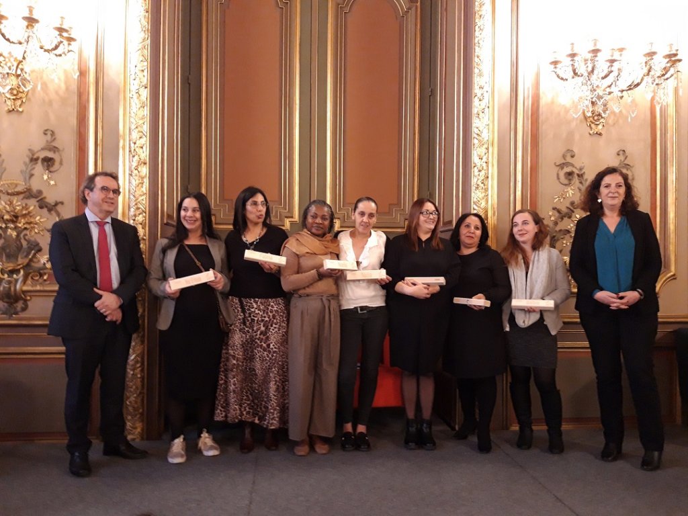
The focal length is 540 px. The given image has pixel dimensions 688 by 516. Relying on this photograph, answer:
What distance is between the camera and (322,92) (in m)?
4.40

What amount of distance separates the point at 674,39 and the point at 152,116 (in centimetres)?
364

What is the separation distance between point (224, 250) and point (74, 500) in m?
1.46

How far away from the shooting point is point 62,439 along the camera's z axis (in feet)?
11.1

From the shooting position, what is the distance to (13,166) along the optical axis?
11.0 ft

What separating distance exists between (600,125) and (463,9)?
127cm

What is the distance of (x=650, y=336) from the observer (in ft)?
9.75

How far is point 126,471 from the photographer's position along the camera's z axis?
9.37ft

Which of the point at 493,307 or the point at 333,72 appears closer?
the point at 493,307

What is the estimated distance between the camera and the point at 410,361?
317 cm

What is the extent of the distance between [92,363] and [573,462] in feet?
8.87

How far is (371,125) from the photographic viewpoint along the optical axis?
176 inches

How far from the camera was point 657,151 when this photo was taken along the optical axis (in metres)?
3.82

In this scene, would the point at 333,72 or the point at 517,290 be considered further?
the point at 333,72

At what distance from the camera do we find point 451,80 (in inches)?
156

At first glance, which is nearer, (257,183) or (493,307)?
(493,307)

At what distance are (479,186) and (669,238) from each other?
1.44m

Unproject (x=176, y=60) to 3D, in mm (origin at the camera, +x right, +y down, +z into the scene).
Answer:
(-1122, -1325, 3617)

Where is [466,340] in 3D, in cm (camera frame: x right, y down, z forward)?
(72, 49, 319)

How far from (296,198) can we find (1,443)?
102 inches

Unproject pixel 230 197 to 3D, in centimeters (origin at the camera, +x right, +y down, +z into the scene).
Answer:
(-90, -48, 431)
